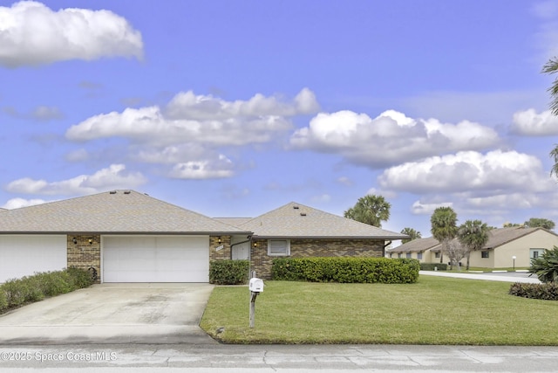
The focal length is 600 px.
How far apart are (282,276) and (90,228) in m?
8.51

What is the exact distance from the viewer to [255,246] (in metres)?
28.0

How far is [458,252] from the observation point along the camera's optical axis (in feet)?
196

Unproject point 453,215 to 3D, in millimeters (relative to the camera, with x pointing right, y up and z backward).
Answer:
(17429, -2869, -60219)

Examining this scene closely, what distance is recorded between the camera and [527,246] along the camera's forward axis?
195 feet

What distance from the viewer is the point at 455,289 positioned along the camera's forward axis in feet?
78.8

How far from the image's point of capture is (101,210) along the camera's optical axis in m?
27.4

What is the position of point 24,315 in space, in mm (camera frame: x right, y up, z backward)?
(-6374, -3236, -15148)

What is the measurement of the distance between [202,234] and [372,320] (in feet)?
40.1

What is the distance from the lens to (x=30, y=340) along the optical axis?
11758mm

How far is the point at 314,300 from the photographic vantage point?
18188 millimetres

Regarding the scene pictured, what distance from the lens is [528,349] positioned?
36.2 ft

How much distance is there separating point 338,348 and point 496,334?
3613 mm

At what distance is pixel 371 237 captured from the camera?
28.0 m

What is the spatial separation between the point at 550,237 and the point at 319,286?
45119 millimetres

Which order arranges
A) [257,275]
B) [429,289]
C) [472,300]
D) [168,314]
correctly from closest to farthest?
[168,314] → [472,300] → [429,289] → [257,275]

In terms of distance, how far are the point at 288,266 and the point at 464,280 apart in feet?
32.8

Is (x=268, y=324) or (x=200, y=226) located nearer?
(x=268, y=324)

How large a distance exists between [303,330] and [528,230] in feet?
176

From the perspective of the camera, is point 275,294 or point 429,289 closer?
point 275,294

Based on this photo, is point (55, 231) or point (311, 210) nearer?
point (55, 231)

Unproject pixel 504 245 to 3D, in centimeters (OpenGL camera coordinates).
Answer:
(2189, -576, -5866)

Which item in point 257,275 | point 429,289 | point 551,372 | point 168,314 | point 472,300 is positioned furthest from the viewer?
point 257,275
